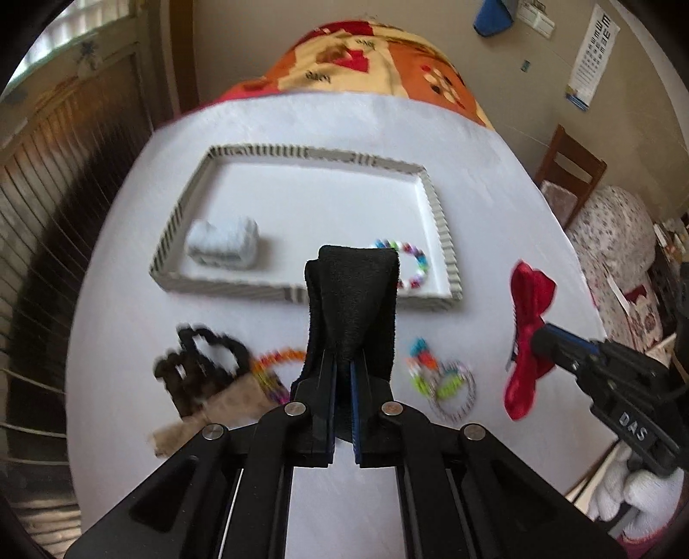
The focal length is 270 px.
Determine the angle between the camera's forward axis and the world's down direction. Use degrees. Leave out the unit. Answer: 31
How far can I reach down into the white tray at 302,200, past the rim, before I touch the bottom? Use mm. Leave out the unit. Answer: 34
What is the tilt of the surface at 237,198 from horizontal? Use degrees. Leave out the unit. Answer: 0
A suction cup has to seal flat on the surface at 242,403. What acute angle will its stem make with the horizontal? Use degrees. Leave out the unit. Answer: 83
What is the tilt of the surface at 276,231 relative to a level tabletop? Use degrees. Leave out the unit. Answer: 1
